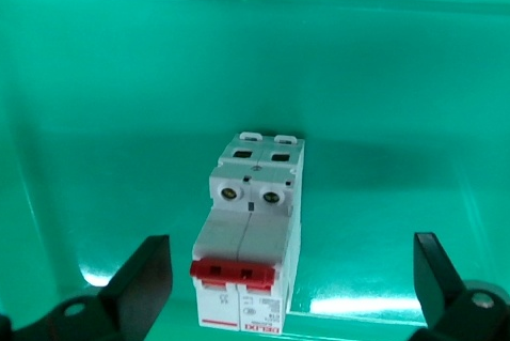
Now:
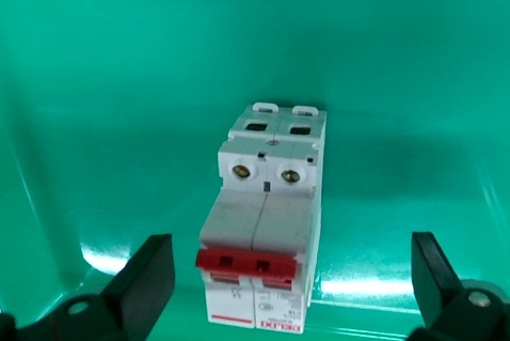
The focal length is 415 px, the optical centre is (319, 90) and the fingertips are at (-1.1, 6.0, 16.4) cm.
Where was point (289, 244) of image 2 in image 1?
[269, 255]
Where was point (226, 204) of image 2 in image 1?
[216, 222]
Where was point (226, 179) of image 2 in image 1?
[216, 200]
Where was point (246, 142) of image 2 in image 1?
[234, 168]
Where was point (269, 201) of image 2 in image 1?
[253, 219]
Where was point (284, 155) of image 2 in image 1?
[266, 179]
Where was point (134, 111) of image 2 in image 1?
[134, 138]
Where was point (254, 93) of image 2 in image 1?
[241, 123]
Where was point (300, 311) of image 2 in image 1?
[279, 314]
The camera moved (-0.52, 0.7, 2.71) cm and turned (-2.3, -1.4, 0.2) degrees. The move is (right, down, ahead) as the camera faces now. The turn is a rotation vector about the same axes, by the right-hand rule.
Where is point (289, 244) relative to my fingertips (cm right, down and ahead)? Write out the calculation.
In image 1: (269, 255)
Lens distortion: small
Without the rotation = (269, 255) rotated by (2.3, 1.4, -0.2) degrees = (280, 236)
Parallax in x = 280 − 289 = -9 px, too small to triangulate
Estimated depth ≈ 13.3 cm
Right of the camera = (x − centre x) × depth ÷ focal length = (289 − 319) × 13.3 ÷ 415 = -1.0 cm
Down from the camera = (y − centre y) × depth ÷ focal length = (244 − 90) × 13.3 ÷ 415 = 4.9 cm
Offset = (right, down, depth) − fingertips = (-1.0, 4.9, 13.3) − (-1.1, 6.0, 16.4) = (0.1, -1.1, -3.1) cm
Between the fingers? maybe
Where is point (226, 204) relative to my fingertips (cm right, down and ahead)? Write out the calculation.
In image 1: (216, 222)
Lens distortion: small
Without the rotation = (216, 222) rotated by (2.3, 1.4, -0.2) degrees = (228, 204)
Parallax in x = 228 − 226 = 2 px, too small to triangulate
Estimated depth ≈ 14.6 cm
Right of the camera = (x − centre x) × depth ÷ focal length = (226 − 319) × 14.6 ÷ 415 = -3.3 cm
Down from the camera = (y − centre y) × depth ÷ focal length = (204 − 90) × 14.6 ÷ 415 = 4.0 cm
Offset = (right, down, depth) − fingertips = (-3.3, 4.0, 14.6) − (-1.1, 6.0, 16.4) = (-2.2, -2.0, -1.8) cm
Between the fingers? no
